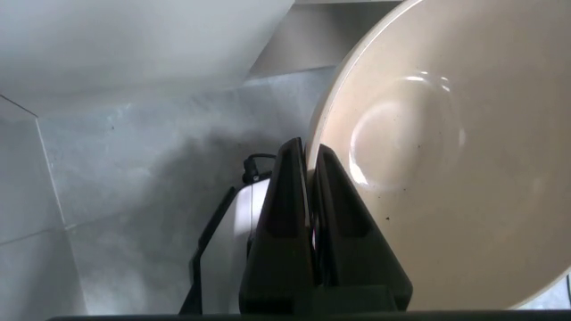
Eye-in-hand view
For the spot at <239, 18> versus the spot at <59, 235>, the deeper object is the spot at <59, 235>.
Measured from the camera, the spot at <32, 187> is 51 cm away.
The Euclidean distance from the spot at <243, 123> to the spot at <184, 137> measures 15 cm.
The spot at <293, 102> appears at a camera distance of 82 cm.
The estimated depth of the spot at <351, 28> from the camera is 77 cm.
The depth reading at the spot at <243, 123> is 77 cm.
